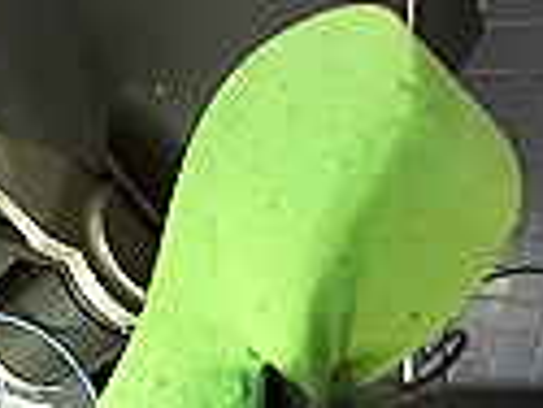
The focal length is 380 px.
(1) What distance separates the point at <89, 349> from the camera?
Solution: 25.4 cm
(2) Which is at less depth: the point at <540, 266> or the point at <84, 115>?
Solution: the point at <84, 115>
(3) What's the camera's distance to the point at <67, 123>?
Solution: 33.3 cm
(4) What's the depth of the point at <141, 93> in this frame?
Solution: 28.1 cm
(5) Length of the straight line joining the point at <89, 349> and the point at <540, 266>?
Solution: 56.4 cm
(6) Checking: how far is the point at <514, 62> from my camera right now?
Solution: 47.7 cm
(7) how far apart the point at <67, 123> and the point at <514, 62>
Solution: 49.8 cm
